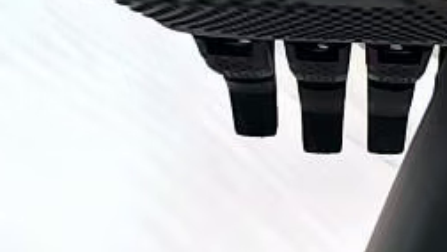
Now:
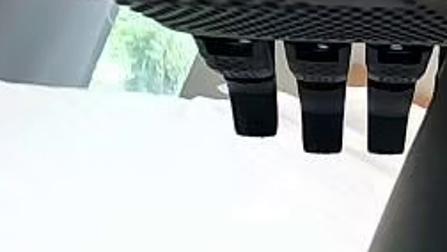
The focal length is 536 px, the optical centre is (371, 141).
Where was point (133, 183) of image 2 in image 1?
out of view
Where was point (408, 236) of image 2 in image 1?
on the gripper
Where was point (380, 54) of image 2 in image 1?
on the gripper
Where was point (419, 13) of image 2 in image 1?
on the gripper
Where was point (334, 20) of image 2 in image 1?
on the gripper
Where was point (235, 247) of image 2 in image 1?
out of view
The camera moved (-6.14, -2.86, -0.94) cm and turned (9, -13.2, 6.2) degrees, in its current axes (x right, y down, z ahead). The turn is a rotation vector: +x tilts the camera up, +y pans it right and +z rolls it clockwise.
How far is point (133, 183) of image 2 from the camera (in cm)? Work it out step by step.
Same point in image 1: out of view, so can't triangulate
Estimated depth ≈ 50.3 cm
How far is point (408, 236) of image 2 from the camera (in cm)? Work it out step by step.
Same point in image 1: it moves with the camera, so can't triangulate
Estimated depth ≈ 7.0 cm
